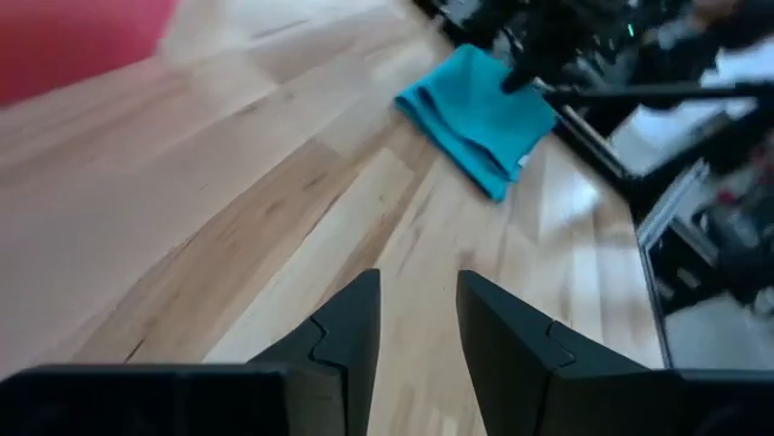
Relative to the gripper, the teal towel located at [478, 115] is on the right.
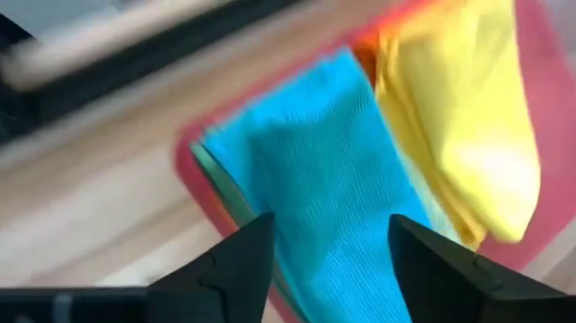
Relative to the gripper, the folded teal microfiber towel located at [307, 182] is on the left.
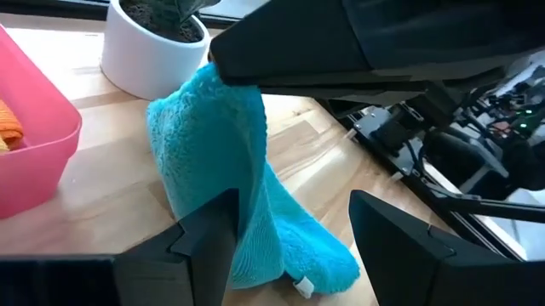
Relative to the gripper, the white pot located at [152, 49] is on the left.
